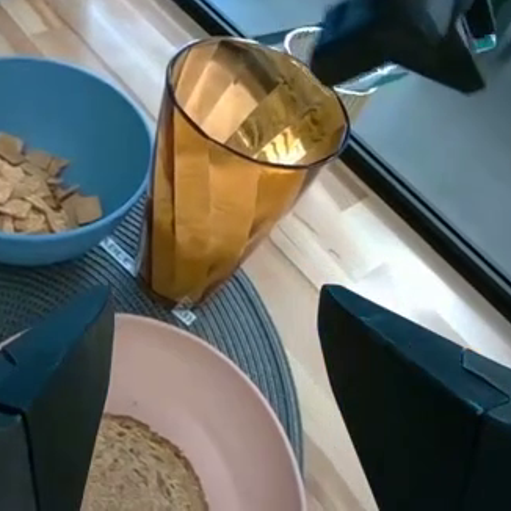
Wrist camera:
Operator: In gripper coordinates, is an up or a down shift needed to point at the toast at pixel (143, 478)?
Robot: For pointing at the toast at pixel (143, 478), the required vertical shift in gripper coordinates is down.
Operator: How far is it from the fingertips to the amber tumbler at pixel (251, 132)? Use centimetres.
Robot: I'd put it at 18.8 cm.
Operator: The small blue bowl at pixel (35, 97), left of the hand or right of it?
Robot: From what I can see, left.
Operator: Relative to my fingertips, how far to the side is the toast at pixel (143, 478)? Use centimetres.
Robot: For the toast at pixel (143, 478): 3.1 cm to the left.
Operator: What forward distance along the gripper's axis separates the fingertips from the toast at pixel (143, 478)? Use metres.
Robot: The toast at pixel (143, 478) is 0.110 m ahead.
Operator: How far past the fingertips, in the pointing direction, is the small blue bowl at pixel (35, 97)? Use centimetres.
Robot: Something like 27.2 cm.
